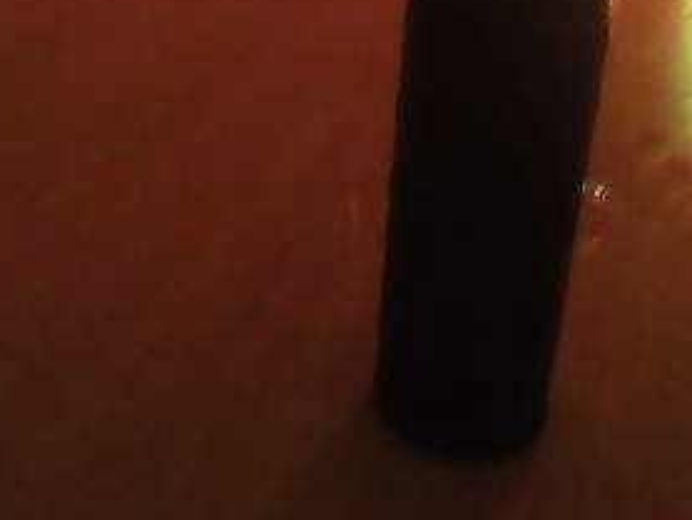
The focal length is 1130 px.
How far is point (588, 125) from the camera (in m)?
0.364
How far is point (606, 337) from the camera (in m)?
0.475
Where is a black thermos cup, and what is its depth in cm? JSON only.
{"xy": [506, 21], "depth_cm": 33.3}
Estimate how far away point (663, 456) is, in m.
0.415
